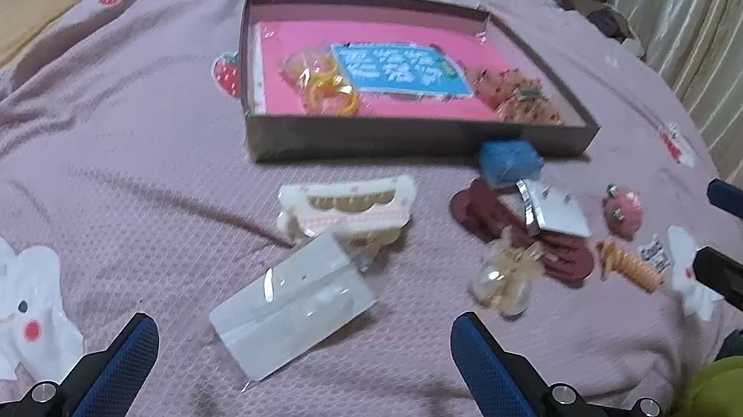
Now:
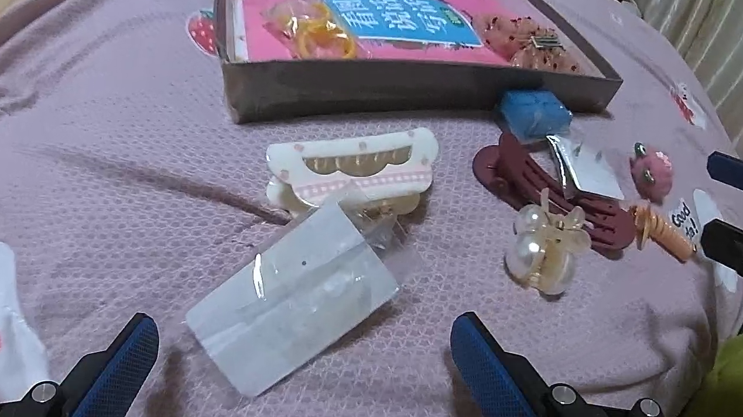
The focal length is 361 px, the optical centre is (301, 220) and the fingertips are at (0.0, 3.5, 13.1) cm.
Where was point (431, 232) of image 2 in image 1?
[408, 260]
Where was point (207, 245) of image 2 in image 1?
[228, 261]
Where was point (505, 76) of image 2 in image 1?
[486, 128]
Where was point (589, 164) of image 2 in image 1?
[557, 204]
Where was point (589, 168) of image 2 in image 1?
[556, 209]
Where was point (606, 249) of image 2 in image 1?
[567, 279]
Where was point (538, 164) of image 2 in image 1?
[507, 206]
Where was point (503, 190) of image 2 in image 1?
[474, 227]
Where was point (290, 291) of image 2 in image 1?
[291, 298]
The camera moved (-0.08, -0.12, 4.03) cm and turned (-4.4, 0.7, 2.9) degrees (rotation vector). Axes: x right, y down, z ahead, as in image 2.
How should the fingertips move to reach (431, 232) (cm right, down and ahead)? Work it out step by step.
In image 1: (408, 260)
Lens distortion: small
With the camera's turn undone = (408, 260) rotated by (4.4, -0.7, -2.9) degrees = (404, 227)
Parallax in x = 404 − 431 = -27 px
Pixels from centre = 404 − 301 = 103 px
Depth = (focal length × move right − pixels from centre × move ahead) ÷ parallax = (361 × (-0.08) − 103 × 4.03) ÷ (-27) = (-28.88 − 415.09) ÷ (-27) = -443.97 ÷ (-27) = 16.4 cm
Right of the camera ≈ 6.2 cm
Down from the camera ≈ 0.6 cm
Offset = (right, down, depth) − fingertips = (6.2, 0.6, 16.4) − (0.0, 3.5, 13.1) = (6.2, -2.9, 3.3) cm
Is that point where the fingertips would close? no
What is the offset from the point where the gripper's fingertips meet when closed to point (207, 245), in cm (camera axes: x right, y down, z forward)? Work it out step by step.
In image 1: (228, 261)
Lens distortion: small
With the camera's turn undone = (228, 261) rotated by (4.4, -0.7, -2.9) degrees = (225, 237)
Parallax in x = 225 − 207 = 18 px
Pixels from centre = 225 − 301 = -76 px
Depth = (focal length × move right − pixels from centre × move ahead) ÷ parallax = (361 × (-0.08) − (-76) × 4.03) ÷ 18 = (-28.88 − (-306.28)) ÷ 18 = 277.4 ÷ 18 = 15.4 cm
Right of the camera = (x − centre x) × depth ÷ focal length = (207 − 301) × 15.4 ÷ 361 = -4.0 cm
Down from the camera = (y − centre y) × depth ÷ focal length = (245 − 220) × 15.4 ÷ 361 = 1.1 cm
Offset = (right, down, depth) − fingertips = (-4.0, 1.1, 15.4) − (0.0, 3.5, 13.1) = (-4.0, -2.4, 2.3) cm
Is that point where the fingertips would close? no
